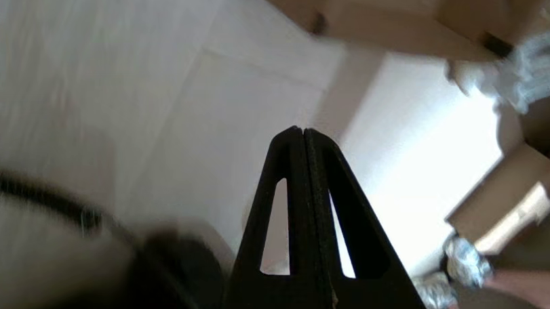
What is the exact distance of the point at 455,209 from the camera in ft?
3.562

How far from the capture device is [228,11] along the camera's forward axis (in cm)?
40.8

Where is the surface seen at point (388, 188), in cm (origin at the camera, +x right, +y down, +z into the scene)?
(21.2, 6.4, 83.5)

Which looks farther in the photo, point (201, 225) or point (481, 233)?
point (481, 233)

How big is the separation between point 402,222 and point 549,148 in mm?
463

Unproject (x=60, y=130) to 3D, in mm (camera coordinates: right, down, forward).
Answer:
(-191, -21, 386)

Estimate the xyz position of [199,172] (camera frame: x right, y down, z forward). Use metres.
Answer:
(-0.091, 0.022, 0.524)

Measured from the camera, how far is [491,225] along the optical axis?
3.383 feet

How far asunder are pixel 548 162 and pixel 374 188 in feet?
1.520

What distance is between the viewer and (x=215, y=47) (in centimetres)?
42.5

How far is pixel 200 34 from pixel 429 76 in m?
0.407

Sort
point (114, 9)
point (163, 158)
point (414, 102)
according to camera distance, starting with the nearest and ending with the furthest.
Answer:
point (114, 9), point (163, 158), point (414, 102)

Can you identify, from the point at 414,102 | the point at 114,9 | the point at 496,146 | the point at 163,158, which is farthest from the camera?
the point at 496,146

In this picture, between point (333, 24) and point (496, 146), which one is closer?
point (333, 24)

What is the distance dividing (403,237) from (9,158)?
87.5 centimetres

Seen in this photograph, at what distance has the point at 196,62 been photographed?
0.423m

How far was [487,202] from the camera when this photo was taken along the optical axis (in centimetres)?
103.8

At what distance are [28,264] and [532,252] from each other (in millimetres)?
1233

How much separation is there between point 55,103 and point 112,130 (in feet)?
0.200

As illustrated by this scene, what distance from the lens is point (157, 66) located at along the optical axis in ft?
1.320

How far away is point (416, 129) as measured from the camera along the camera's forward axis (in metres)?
0.760

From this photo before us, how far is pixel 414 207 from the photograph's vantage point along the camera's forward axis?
0.959 m
